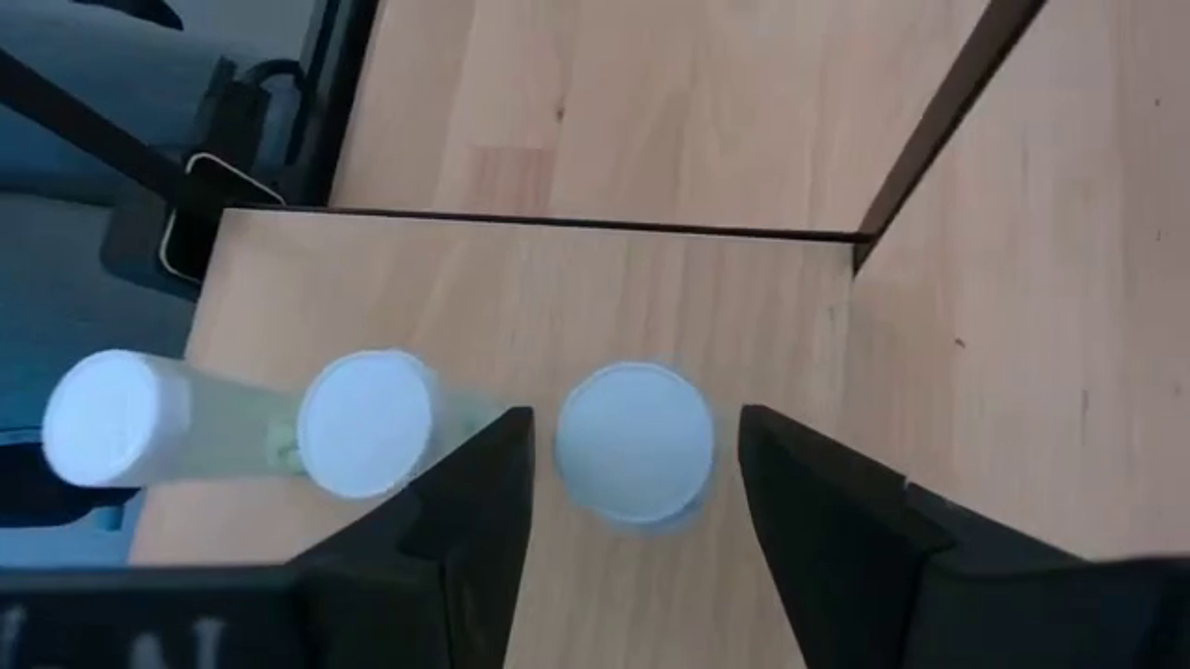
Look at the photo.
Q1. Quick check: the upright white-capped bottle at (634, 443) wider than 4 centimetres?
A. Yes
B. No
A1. B. No

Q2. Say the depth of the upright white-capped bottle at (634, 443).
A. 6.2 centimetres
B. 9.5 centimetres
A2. B. 9.5 centimetres

